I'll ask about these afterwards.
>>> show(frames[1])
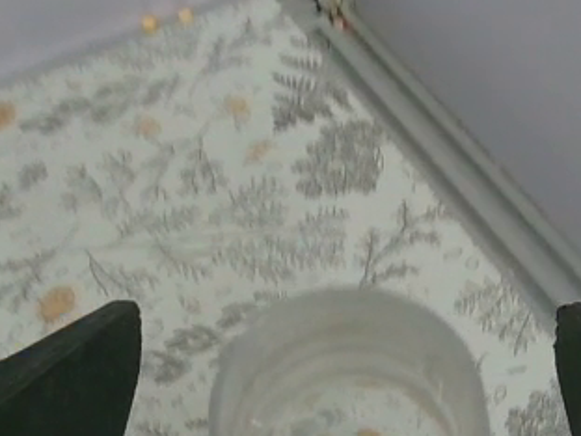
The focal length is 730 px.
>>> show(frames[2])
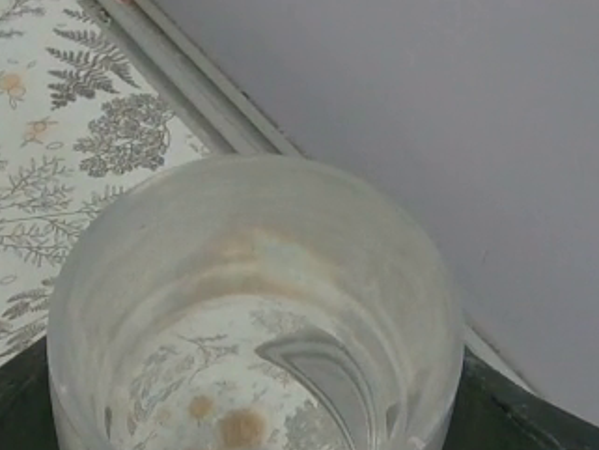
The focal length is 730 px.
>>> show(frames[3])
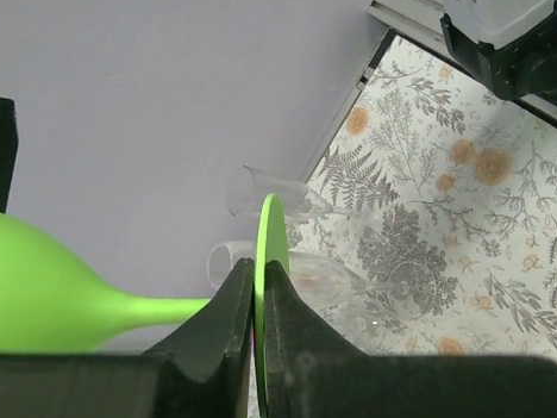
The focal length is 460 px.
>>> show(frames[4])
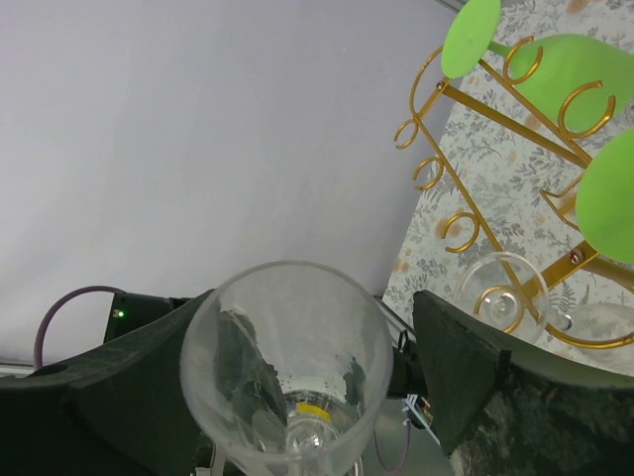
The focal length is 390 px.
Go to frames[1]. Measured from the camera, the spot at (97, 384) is 129 mm away.
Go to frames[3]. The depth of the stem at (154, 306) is 149 mm.
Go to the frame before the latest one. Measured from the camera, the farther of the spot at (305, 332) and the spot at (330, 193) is the spot at (330, 193).
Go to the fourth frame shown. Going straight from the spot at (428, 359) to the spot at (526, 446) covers 57 mm.
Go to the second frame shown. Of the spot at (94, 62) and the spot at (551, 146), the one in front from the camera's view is the spot at (551, 146).
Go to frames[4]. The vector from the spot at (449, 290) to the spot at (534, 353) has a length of 730 mm.
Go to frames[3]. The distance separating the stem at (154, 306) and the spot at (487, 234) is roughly 422 mm.
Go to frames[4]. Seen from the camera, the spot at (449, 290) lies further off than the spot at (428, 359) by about 653 mm.
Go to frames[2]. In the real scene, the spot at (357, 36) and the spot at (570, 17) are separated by 128 mm, point to point.
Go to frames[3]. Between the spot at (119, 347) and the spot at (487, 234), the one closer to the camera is the spot at (487, 234).
